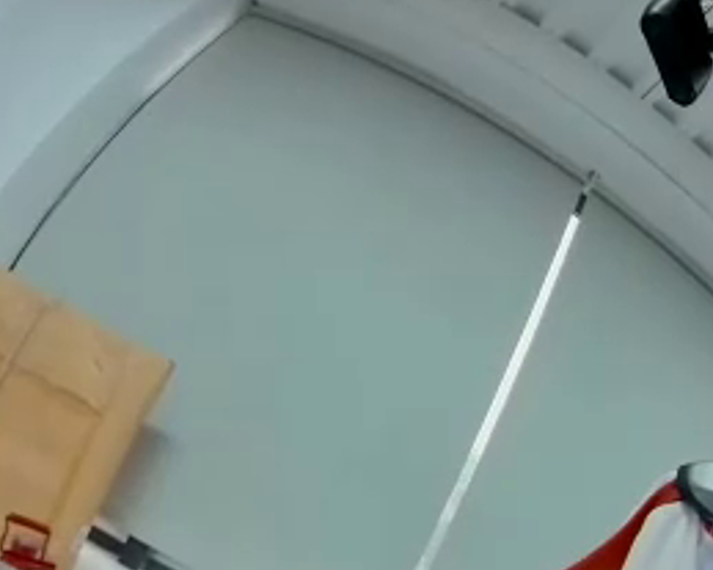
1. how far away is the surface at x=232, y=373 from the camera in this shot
Somewhere near 134.0 centimeters.
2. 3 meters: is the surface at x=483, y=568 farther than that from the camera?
No
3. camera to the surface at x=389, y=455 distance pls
Depth: 128.3 centimeters.
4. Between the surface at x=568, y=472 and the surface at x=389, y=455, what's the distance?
About 71.8 centimeters, straight-line.
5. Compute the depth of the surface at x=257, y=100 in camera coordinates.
Somewhere near 185.0 centimeters.
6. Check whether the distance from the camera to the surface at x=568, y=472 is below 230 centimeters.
Yes
